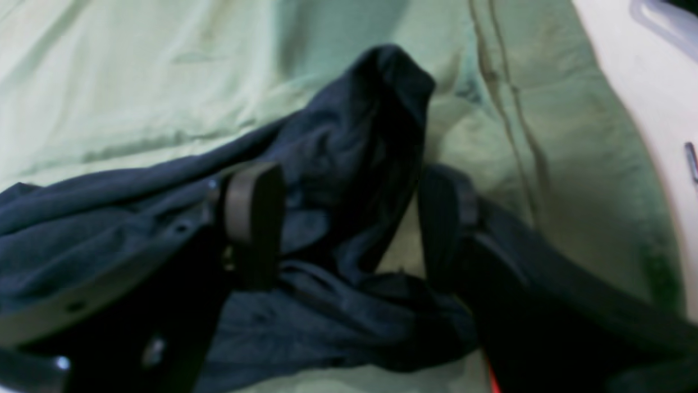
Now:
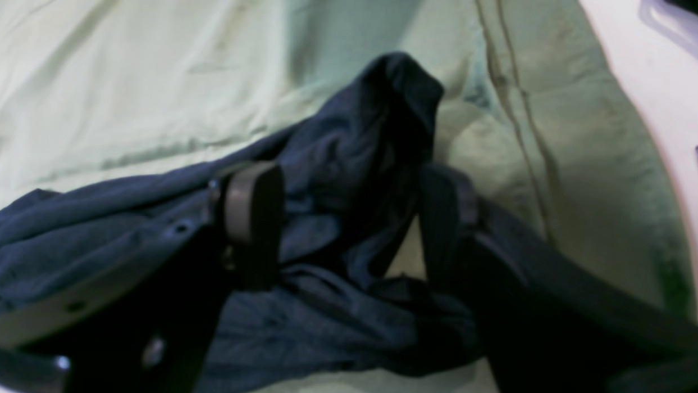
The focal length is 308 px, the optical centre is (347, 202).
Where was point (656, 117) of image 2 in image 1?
[644, 113]
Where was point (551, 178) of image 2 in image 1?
[540, 174]
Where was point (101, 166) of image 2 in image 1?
[83, 159]
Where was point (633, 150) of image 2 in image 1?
[621, 146]
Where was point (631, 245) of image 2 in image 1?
[619, 241]
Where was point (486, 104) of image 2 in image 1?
[477, 100]
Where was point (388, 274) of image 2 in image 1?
[378, 270]
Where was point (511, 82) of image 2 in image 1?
[502, 77]
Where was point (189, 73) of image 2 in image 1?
[175, 65]
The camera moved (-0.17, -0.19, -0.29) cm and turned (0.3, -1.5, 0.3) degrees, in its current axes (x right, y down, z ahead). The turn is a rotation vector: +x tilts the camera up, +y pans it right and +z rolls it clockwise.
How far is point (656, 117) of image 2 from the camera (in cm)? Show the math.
Same point in image 1: (644, 113)
Lens distortion: small
Without the rotation = (644, 113) rotated by (-0.3, 1.5, -0.3) degrees = (659, 111)
Parallax in y = 111 - 117 = -6 px, too small to triangulate
Estimated depth ~ 15.5 cm
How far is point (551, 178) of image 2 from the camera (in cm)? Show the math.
Same point in image 1: (540, 174)
Lens distortion: small
Without the rotation = (540, 174) rotated by (-0.3, 1.5, -0.3) degrees = (551, 174)
Parallax in y = 174 - 178 = -4 px, too small to triangulate
Estimated depth ~ 15.7 cm
